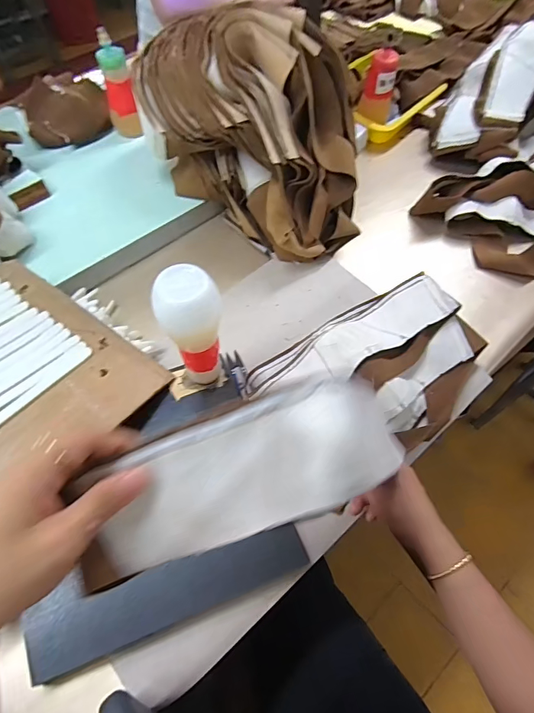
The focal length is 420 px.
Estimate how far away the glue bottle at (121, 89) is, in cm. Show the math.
Opposite edges: (102, 27), (131, 138)
True size ≈ 21.1 cm
Size in the image = √((131 − 102)² + (138 − 27)²) = 115 px
Distance from the camera = focal length × true size / size in the image = 420 × 21.1 / 115 = 77.1 cm
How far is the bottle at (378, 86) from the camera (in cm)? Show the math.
Opposite edges: (389, 48), (371, 121)
True size ≈ 14.6 cm
Size in the image = √((389 − 371)² + (121 − 48)²) = 75 px
Distance from the camera = focal length × true size / size in the image = 420 × 14.6 / 75 = 81.8 cm
